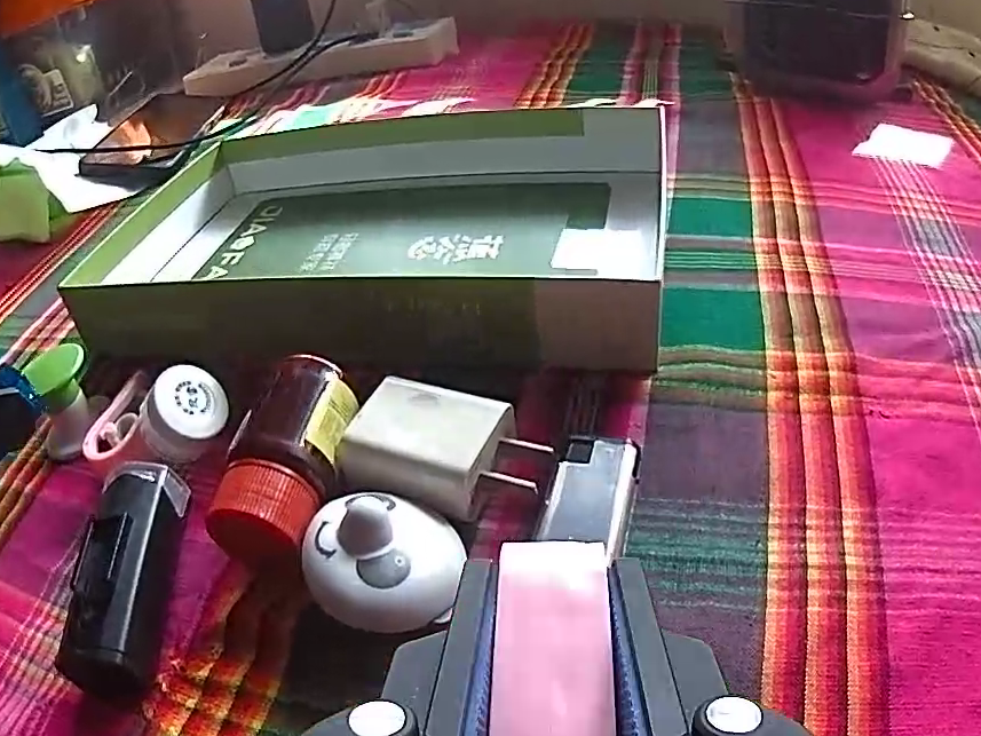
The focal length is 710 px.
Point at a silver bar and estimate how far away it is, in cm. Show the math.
Location: (588, 491)
Edges: (552, 483), (632, 503)
Size in pixels = √((632 − 552)² + (503 − 483)²) = 82 px
Physical size ≈ 2.1 cm
Distance from the camera = focal length × physical size ÷ size in pixels = 710 × 2.1 ÷ 82 = 18.2 cm
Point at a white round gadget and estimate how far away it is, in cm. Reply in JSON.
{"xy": [384, 559], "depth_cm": 15.8}
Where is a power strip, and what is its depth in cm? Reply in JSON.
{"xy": [330, 62], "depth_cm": 53.3}
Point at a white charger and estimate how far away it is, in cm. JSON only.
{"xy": [427, 444], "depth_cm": 18.5}
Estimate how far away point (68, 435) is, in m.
0.222
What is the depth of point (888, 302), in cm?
24.4
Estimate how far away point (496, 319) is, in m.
0.221
